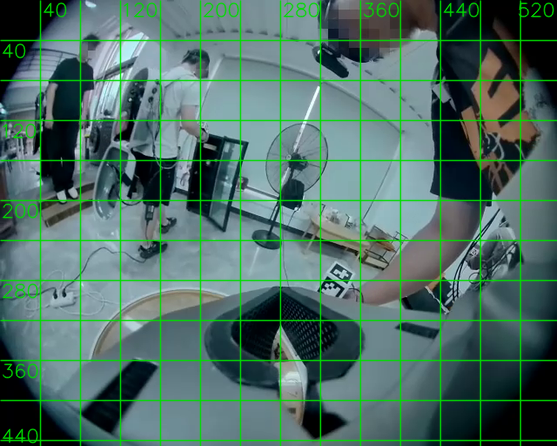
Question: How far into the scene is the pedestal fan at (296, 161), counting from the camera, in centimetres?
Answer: 129 centimetres

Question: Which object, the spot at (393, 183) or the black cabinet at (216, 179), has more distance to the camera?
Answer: the spot at (393, 183)

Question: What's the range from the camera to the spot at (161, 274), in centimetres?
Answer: 74 centimetres

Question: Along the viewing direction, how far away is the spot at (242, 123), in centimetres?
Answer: 177 centimetres

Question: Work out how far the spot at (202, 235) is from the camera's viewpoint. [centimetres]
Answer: 130 centimetres

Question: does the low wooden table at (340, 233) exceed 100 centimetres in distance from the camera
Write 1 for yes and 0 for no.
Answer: 1

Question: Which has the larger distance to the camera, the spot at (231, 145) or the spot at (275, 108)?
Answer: the spot at (275, 108)

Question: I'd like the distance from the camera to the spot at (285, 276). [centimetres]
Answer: 121 centimetres

